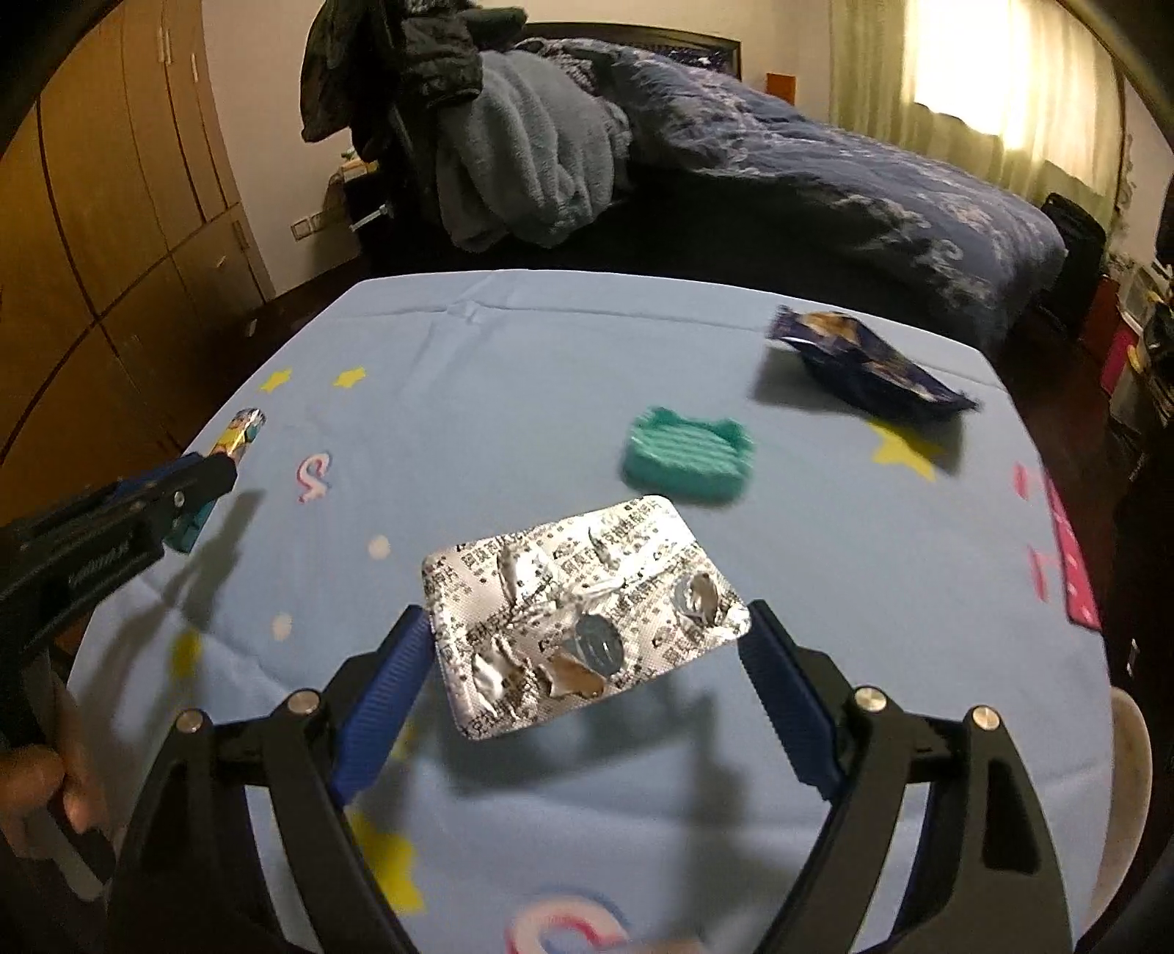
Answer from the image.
If the dark blue snack wrapper were pushed directly toward the centre of the photo, which way would it move in the image, right or left?
left
If the camera rolled a full turn around its lens axis, which side of the image would the dark blue snack wrapper be on, left or right?
right
